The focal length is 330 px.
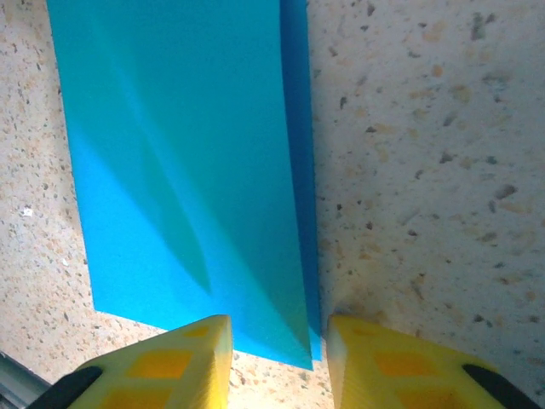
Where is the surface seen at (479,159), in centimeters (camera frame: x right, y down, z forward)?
(4.1, -1.0, 6.5)

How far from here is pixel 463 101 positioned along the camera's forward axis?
0.210ft

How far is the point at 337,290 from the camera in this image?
8.9cm

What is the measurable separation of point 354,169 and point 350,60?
0.079ft

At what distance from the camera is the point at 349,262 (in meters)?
0.085

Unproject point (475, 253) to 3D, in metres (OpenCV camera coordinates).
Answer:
(0.043, 0.010, 0.070)

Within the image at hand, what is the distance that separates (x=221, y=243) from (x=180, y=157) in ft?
0.097

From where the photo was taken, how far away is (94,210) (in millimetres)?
134

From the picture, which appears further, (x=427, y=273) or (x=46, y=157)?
(x=46, y=157)

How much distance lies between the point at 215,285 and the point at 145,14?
0.281ft

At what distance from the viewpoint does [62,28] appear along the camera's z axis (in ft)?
0.384

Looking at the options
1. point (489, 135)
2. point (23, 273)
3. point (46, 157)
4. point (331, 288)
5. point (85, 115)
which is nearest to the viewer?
point (489, 135)

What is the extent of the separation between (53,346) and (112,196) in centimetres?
13.4

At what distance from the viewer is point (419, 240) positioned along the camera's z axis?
0.075 metres

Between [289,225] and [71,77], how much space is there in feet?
0.323

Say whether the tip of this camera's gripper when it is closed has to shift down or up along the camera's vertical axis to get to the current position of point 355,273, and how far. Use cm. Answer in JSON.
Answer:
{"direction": "up", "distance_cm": 1.8}

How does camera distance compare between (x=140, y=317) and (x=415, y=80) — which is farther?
(x=140, y=317)

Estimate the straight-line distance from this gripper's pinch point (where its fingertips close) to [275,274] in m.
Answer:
0.016

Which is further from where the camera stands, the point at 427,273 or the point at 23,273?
the point at 23,273

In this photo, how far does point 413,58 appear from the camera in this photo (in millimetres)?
67

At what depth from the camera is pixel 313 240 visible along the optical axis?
88 millimetres

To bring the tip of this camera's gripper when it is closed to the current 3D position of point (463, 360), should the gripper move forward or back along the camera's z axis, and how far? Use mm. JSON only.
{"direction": "back", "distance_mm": 28}

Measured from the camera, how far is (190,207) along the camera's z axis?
0.107 metres

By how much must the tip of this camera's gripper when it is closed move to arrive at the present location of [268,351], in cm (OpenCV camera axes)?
(-0.3, 1.1, 1.3)

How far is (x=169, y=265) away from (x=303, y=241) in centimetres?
5.6

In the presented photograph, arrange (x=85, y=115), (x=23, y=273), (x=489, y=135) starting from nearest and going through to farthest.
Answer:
1. (x=489, y=135)
2. (x=85, y=115)
3. (x=23, y=273)

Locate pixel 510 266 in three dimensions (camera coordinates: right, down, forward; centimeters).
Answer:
(4.8, 1.2, 6.7)
